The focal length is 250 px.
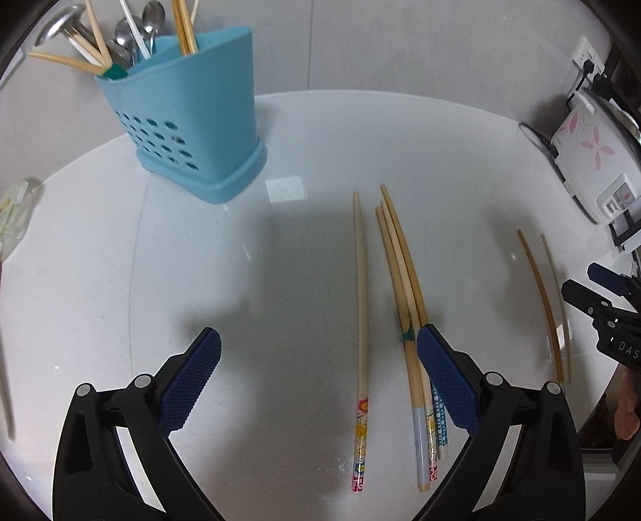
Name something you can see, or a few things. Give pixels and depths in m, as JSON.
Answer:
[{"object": "single chopstick", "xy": [361, 320], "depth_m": 0.171}, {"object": "blue utensil holder", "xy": [192, 116], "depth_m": 0.120}]

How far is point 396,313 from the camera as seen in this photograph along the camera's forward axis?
6.88 inches

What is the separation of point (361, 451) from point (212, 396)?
4.37 inches

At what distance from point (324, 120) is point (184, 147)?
0.174 metres

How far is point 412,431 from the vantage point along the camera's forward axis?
14.0cm

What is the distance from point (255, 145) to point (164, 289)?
14.6 cm

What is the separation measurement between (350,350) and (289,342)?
42 millimetres

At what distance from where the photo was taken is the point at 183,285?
173 mm

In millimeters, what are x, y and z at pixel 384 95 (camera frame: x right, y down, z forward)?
(98, -248, 294)

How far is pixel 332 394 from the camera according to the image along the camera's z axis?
15.0cm

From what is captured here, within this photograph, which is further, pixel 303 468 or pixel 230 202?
pixel 230 202

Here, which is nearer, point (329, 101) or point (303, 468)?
point (303, 468)

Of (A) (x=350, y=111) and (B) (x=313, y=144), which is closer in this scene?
(B) (x=313, y=144)

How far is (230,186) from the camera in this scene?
0.193 metres

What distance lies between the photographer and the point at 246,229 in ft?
0.638

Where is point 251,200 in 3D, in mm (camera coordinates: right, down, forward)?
(-58, -56, 206)

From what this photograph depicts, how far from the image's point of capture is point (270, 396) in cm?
14.7

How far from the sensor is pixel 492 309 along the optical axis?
0.179 meters
